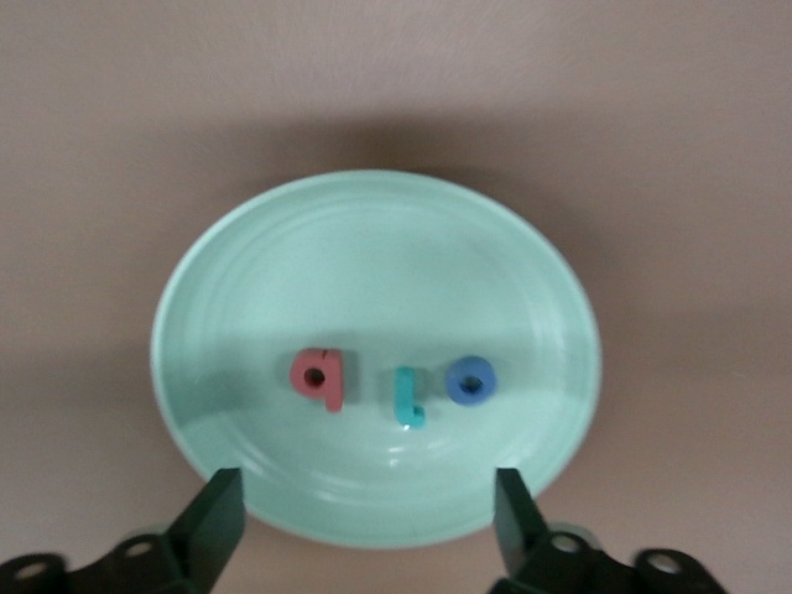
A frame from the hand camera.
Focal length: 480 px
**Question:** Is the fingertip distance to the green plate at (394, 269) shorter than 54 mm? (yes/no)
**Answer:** No

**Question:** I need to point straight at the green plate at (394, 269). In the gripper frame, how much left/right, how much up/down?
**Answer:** 8 mm to the right / 72 mm up

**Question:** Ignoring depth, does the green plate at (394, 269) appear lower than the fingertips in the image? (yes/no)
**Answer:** No

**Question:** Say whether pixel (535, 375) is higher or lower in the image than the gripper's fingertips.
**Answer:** Higher

